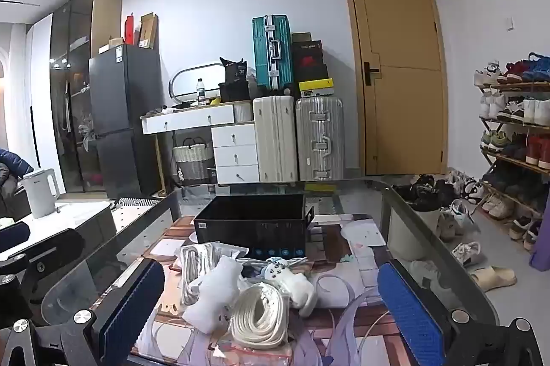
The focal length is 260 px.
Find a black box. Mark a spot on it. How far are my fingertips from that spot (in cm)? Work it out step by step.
Where the fingertips would meet: at (273, 260), depth ~ 12.9 cm
Black box: at (254, 224), depth ~ 38.4 cm
Forward = object depth - fingertip depth = 38.4 - 12.9 = 25.5 cm
Right of the fingertips ~ -2.6 cm
Down from the fingertips ~ 1.7 cm
Distance = sqrt(forward**2 + right**2 + down**2) = sqrt(25.5**2 + (-2.6)**2 + 1.7**2) = 25.7 cm
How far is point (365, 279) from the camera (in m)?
0.34
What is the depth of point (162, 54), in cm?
221.3
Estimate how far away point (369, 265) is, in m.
0.37
